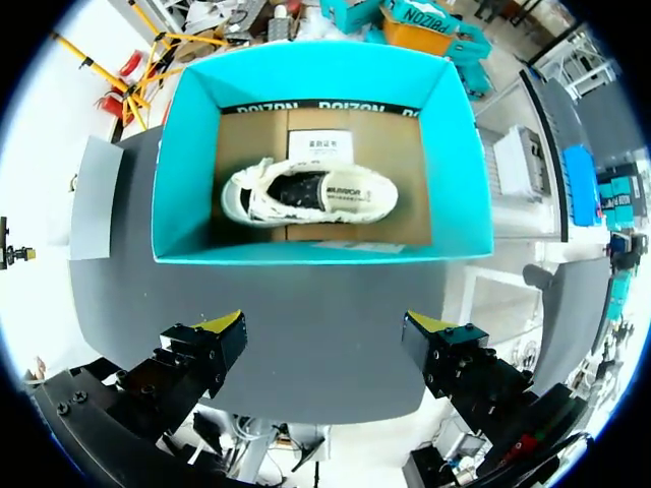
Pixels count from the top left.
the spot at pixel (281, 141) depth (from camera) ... 13.5 inches
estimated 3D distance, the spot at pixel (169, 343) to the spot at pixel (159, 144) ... 19.7 inches
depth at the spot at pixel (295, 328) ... 13.8 inches
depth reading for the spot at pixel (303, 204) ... 10.6 inches
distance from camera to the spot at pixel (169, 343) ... 2.5 inches
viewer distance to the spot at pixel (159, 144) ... 13.6 inches
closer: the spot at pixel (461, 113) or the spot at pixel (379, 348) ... The spot at pixel (461, 113)
